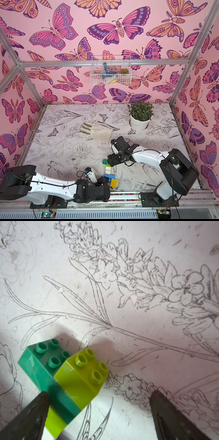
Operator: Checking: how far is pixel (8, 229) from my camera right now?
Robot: About 122 mm
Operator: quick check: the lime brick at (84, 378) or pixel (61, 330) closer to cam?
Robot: The lime brick at (84, 378)
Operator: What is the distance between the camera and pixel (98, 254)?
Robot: About 103 mm
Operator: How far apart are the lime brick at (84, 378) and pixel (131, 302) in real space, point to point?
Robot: About 65 mm
